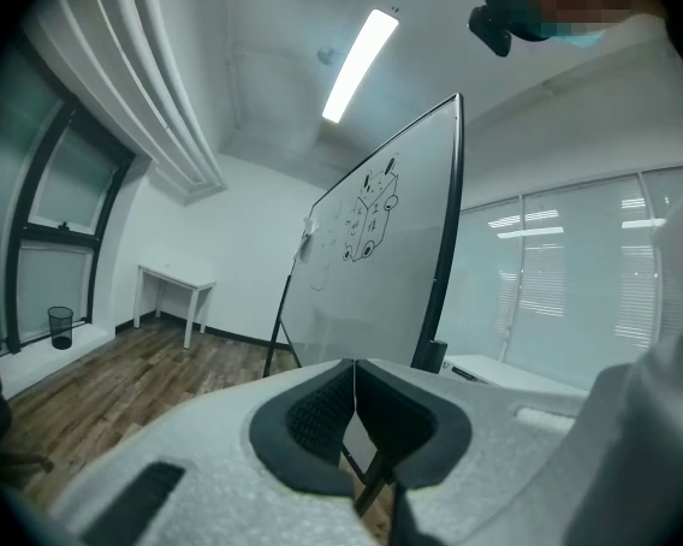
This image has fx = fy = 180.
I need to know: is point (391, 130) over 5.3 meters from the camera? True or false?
False.
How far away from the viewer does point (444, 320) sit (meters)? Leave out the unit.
1.77
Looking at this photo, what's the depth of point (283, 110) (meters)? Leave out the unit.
2.16
